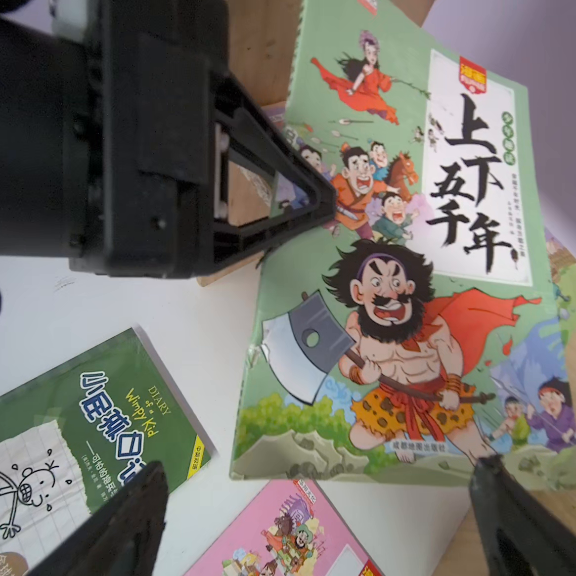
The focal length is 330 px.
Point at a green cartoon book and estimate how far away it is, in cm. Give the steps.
Location: (405, 365)
Edge pixels: (404, 482), (420, 29)
Size in pixels = √((420 - 404)² + (482 - 29)²) = 453 px
Actual size ≈ 23.5 cm
Depth = focal length · actual size / size in pixels = 330 · 23.5 / 453 = 17.1 cm
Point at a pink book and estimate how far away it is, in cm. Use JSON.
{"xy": [286, 549], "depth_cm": 29.9}
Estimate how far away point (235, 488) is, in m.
0.309
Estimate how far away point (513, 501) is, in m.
0.076
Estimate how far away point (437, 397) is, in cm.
16.4
